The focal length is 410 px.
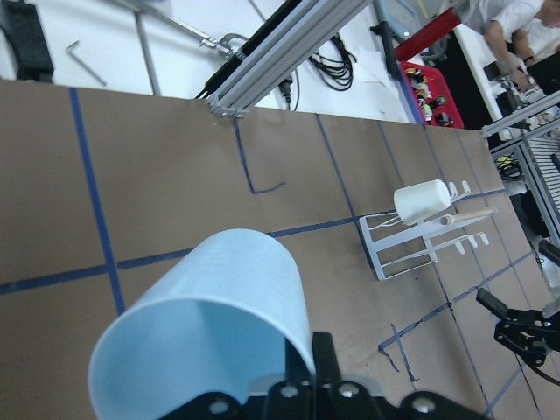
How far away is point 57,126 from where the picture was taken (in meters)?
0.53

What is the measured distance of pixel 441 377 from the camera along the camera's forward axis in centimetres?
84.6

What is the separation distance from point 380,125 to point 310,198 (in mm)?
451

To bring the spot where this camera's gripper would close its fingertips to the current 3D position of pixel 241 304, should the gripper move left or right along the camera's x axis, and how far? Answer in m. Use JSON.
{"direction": "left", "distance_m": 0.025}

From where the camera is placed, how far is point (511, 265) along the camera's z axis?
1342 millimetres

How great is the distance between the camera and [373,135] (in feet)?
3.57

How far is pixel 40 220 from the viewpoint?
0.47 metres

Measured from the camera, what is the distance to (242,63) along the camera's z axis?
1.936 feet

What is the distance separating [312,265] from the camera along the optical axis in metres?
0.75

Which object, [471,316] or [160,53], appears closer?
[160,53]

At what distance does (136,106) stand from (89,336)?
1.129ft

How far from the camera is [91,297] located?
0.48m

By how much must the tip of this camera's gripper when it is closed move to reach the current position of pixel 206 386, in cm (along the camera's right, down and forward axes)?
(-4.4, 1.7, 1.2)

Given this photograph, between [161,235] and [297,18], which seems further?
[161,235]

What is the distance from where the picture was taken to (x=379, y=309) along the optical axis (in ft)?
2.66

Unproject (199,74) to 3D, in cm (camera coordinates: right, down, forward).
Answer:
(-19.1, -31.5, 93.2)

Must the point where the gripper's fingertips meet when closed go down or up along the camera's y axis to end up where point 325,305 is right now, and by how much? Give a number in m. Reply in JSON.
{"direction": "down", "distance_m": 0.110}

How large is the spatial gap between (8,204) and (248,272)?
43.3cm

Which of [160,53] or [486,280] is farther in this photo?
[486,280]

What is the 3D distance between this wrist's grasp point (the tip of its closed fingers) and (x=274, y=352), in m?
0.02

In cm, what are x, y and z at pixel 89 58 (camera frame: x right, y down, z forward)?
(-34.5, -27.6, 72.7)

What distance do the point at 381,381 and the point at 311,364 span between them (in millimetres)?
666

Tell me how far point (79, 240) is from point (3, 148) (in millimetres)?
138

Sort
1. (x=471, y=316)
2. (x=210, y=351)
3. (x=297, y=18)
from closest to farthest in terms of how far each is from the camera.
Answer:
(x=210, y=351) → (x=297, y=18) → (x=471, y=316)

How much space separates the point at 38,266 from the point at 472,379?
90.0 centimetres

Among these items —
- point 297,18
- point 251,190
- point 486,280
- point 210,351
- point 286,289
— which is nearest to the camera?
point 286,289

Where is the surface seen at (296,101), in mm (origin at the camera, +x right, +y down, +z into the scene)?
(40, -316, 1157)
